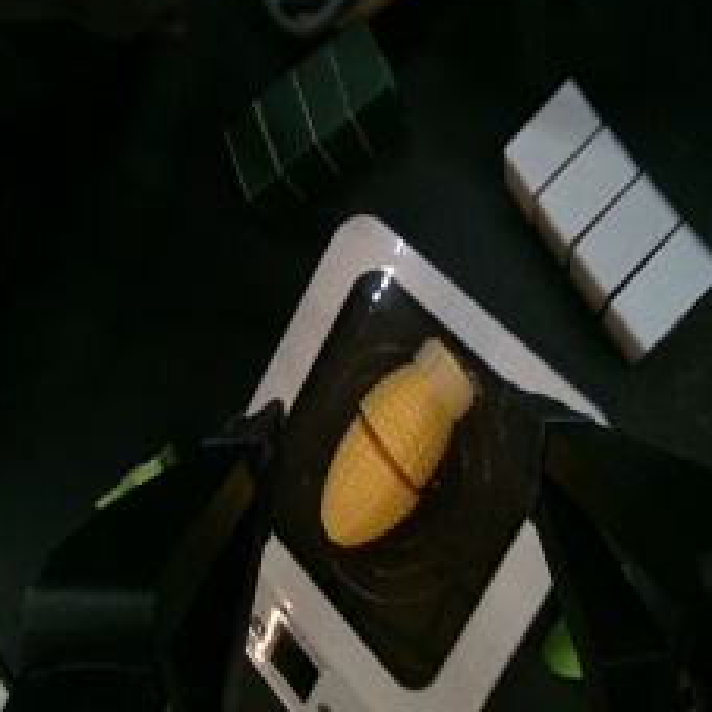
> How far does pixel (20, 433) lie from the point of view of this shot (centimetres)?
36.3 centimetres
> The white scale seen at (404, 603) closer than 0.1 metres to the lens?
no
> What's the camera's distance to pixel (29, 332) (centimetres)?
36.8 centimetres
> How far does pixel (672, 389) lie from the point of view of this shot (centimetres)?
23.3 centimetres
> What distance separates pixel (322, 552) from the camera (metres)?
0.283 metres
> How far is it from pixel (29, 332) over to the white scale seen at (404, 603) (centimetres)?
30.7 centimetres
